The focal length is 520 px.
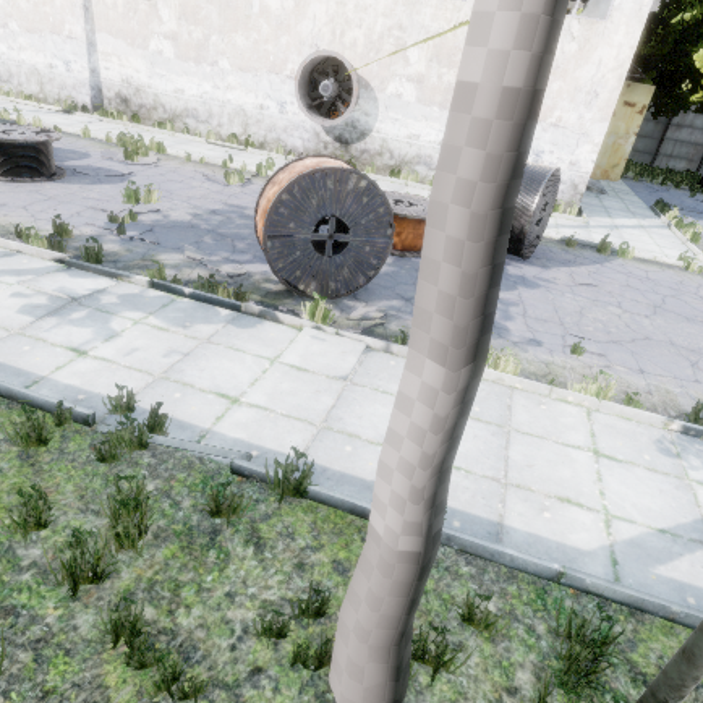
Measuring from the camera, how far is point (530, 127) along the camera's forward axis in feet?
5.30

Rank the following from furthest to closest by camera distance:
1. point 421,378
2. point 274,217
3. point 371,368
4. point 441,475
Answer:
1. point 274,217
2. point 371,368
3. point 441,475
4. point 421,378

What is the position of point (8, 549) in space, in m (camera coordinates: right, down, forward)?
(-2.52, 1.47, 3.79)

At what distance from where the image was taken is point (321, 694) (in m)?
3.20

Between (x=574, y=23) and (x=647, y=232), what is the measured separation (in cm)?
669

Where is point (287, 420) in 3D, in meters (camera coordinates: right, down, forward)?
(-0.69, 0.76, 5.62)

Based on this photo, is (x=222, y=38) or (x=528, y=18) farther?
(x=222, y=38)

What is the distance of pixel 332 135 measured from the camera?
18705 millimetres

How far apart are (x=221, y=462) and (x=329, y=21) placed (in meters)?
17.0

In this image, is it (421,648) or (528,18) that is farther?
(421,648)

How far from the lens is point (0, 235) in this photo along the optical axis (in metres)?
8.90

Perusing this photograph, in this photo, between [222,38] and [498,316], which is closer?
[498,316]

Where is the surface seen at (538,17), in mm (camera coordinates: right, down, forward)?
(499, -888, 1409)

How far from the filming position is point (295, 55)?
59.0 ft

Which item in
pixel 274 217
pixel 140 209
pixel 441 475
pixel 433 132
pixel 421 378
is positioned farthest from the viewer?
pixel 433 132

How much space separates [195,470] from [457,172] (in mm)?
3958

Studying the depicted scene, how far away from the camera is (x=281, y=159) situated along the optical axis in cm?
1882

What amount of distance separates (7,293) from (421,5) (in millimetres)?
15061

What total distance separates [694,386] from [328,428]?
5.82 m

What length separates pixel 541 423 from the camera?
6.26 meters

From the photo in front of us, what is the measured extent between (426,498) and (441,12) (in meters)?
17.8

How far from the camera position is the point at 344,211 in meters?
7.93

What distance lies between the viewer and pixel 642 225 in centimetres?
1785
